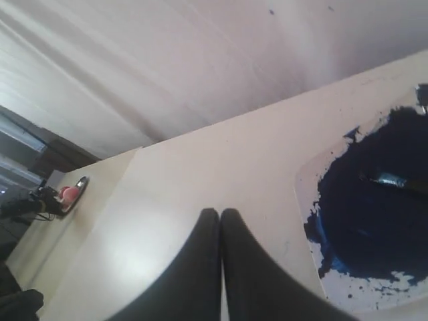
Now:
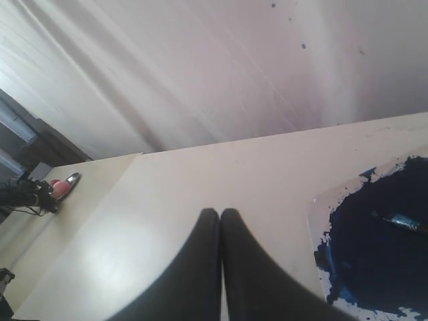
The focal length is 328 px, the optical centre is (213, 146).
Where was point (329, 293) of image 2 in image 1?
[321, 265]
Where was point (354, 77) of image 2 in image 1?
[330, 33]
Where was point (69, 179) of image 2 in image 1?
[79, 184]
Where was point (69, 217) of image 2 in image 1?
[83, 220]
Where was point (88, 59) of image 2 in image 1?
[69, 61]
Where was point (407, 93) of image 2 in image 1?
[389, 40]
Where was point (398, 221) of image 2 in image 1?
[384, 180]
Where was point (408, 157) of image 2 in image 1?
[391, 109]
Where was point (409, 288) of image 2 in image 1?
[401, 250]
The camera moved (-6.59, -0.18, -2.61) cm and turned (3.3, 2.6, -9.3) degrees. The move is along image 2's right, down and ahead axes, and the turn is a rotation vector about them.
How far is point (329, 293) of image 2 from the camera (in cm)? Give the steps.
In image 1: (321, 265)
Lens distortion: small
With the camera's turn undone = (321, 265) rotated by (-3.3, -2.6, 9.3) degrees = (285, 300)
Parallax in x = 285 - 329 = -44 px
Pixels from centre = 285 - 213 = 72 px
Depth = (focal length * move right - pixels from centre * move ahead) / parallax = (328 * (-6.59) - 72 * (-2.61)) / (-44) = (-2161.52 - (-187.92)) / (-44) = -1973.6 / (-44) = 44.9 cm
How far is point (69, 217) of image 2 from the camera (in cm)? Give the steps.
In image 1: (83, 220)
Lens distortion: small
With the camera's turn undone = (83, 220) rotated by (-3.3, -2.6, 9.3) degrees = (51, 218)
Parallax in x = 51 - 69 = -18 px
Pixels from centre = 51 - 213 = -162 px
Depth = (focal length * move right - pixels from centre * move ahead) / parallax = (328 * (-6.59) - (-162) * (-2.61)) / (-18) = (-2161.52 - 422.82) / (-18) = -2584.34 / (-18) = 143.6 cm
